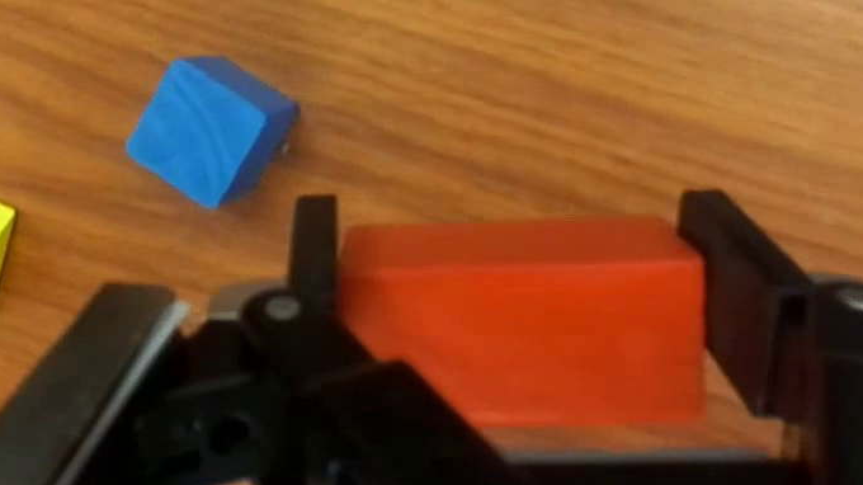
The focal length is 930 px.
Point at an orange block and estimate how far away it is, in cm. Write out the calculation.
Pixel: (533, 353)
Opposite edges: (521, 220), (525, 428)
Size in the image = √((525 − 521)² + (428 − 220)²) = 208 px
Actual size ≈ 3.6 cm
Distance from the camera = focal length × actual size / size in the image = 930 × 3.6 / 208 = 16.1 cm
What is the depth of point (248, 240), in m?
0.281
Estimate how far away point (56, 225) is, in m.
0.294
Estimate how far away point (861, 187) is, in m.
0.245
